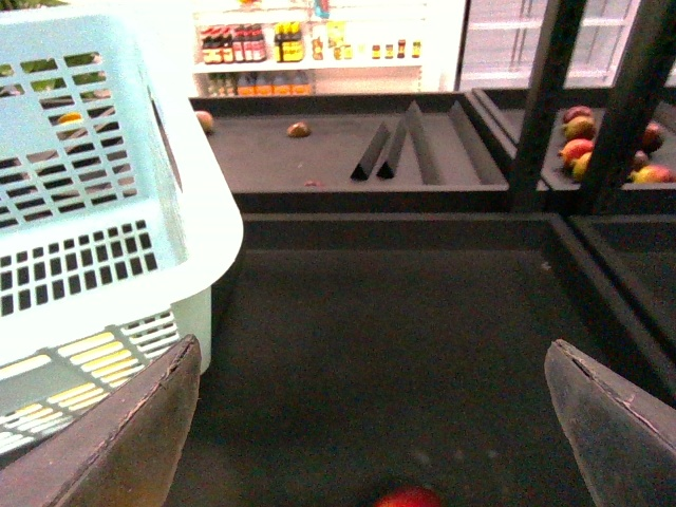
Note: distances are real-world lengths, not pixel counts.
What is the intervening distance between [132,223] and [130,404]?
38.9 centimetres

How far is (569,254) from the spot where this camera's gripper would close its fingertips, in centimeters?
72.0

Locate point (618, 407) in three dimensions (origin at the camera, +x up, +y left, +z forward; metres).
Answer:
(-0.027, -0.051, 0.076)

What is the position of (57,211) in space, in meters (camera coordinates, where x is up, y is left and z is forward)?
(0.045, 0.271, 0.402)

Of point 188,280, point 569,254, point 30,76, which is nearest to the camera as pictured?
point 188,280

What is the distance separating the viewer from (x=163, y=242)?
1.338ft

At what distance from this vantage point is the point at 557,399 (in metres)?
0.095

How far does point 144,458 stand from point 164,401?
0.40 inches

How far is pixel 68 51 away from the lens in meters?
0.326

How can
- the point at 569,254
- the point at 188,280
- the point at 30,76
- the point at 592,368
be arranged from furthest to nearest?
the point at 569,254, the point at 30,76, the point at 188,280, the point at 592,368

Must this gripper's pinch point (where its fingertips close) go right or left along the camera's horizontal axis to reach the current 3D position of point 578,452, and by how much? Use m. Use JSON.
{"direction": "right", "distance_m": 0.043}

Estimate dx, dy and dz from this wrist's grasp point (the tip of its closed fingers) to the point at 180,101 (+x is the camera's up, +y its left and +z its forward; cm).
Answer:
(12.1, 10.7, 16.3)

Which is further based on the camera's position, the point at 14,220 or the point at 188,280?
the point at 14,220

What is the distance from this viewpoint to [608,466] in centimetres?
7.9

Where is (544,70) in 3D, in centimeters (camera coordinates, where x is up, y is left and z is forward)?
(30.3, -33.2, 67.1)

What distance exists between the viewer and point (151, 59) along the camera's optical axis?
0.974 feet

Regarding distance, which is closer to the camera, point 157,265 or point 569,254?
point 157,265

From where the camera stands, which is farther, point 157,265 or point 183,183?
point 157,265

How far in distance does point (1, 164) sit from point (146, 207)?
13.2cm

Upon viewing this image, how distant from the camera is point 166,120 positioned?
25.1cm

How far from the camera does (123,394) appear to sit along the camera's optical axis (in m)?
0.076

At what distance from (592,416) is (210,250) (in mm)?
157

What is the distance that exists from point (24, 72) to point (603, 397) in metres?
0.423

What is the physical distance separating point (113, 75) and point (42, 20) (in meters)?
0.055

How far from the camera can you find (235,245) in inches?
7.60

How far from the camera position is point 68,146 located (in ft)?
1.193

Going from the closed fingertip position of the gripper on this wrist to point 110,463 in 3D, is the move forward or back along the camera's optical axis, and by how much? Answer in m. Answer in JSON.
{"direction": "back", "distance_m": 0.034}
